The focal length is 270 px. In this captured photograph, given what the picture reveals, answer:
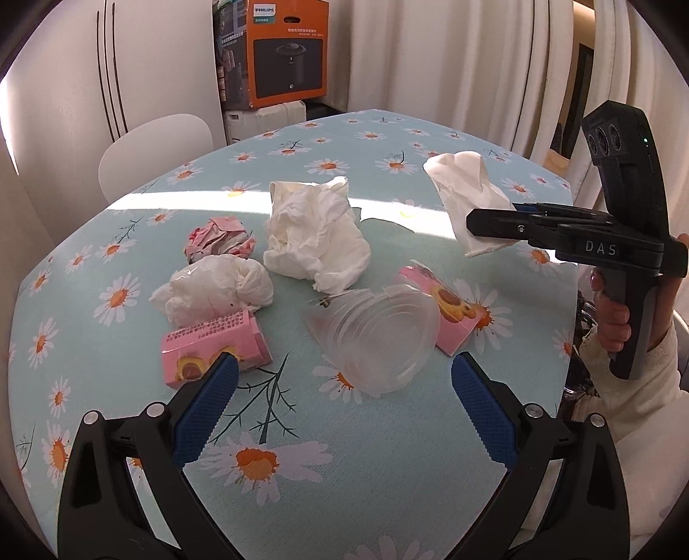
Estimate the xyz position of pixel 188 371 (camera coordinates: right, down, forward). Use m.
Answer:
(-0.083, 0.048, 0.118)

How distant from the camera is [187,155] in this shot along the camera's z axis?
65.5cm

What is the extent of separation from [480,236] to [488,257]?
7.4 centimetres

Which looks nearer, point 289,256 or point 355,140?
point 289,256

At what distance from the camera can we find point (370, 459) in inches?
4.47

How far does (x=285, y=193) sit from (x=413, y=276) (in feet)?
0.37

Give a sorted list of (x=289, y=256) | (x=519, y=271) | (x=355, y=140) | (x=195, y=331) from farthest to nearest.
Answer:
(x=355, y=140) > (x=519, y=271) > (x=289, y=256) > (x=195, y=331)

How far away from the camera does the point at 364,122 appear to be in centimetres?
54.2

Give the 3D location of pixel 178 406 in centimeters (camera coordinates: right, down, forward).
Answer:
(-5.3, 4.1, 6.6)

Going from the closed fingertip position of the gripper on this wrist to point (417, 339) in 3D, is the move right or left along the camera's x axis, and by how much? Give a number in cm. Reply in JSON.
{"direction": "right", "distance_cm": 3.7}

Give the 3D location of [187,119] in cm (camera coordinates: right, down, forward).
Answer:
(-49.1, -50.7, 61.3)

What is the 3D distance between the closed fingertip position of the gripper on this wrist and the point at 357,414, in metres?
0.04

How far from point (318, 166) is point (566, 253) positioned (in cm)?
32.3

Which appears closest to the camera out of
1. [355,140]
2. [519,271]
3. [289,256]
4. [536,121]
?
[289,256]

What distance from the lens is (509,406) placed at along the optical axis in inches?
2.64

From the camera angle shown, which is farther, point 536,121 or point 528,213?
point 536,121

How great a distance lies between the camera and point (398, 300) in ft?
0.37

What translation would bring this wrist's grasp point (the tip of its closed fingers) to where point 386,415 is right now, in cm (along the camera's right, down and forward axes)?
(2.4, 3.9, 0.0)

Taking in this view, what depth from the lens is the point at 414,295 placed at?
0.375 feet

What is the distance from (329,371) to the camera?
149mm

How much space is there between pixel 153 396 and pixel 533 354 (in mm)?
263

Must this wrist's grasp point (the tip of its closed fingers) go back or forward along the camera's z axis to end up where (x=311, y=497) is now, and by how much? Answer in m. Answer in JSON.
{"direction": "back", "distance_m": 0.032}

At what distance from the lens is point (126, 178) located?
0.53 meters

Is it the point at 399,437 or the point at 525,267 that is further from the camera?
the point at 525,267

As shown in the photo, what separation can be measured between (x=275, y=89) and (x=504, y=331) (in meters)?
1.16

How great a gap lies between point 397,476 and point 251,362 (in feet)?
0.33

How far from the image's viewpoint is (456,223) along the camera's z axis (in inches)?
6.95
